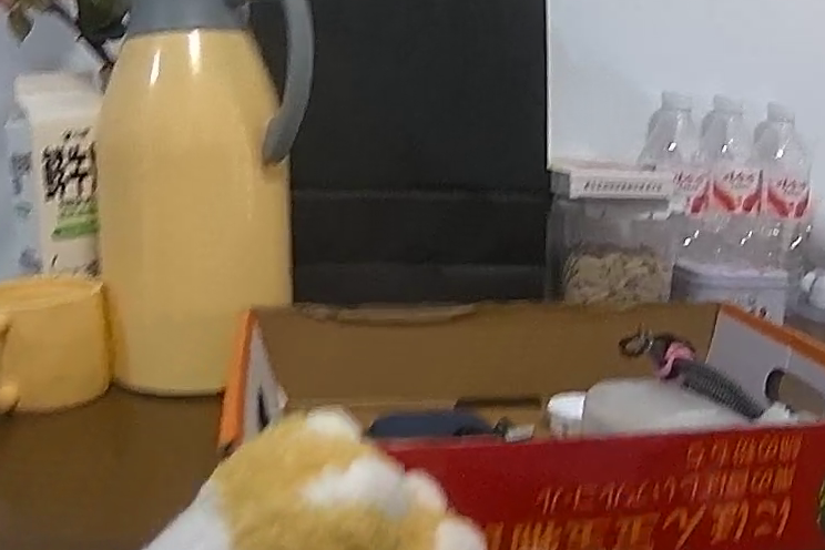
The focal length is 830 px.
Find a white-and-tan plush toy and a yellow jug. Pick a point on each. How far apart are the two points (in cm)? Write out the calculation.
White-and-tan plush toy: at (306, 537), depth ≈ 21.9 cm
Yellow jug: at (195, 131), depth ≈ 52.5 cm
Offset across the image ≈ 21.4 cm
Depth offset = 52.5 - 21.9 = 30.6 cm
Total distance = sqrt(offset across the image^2 + depth offset^2) = sqrt(21.4^2 + 30.6^2) = 37.3 cm
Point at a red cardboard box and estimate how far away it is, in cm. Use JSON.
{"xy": [824, 481], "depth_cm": 31.5}
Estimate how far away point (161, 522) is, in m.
0.395
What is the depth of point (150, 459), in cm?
47.2
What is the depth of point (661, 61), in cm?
74.8
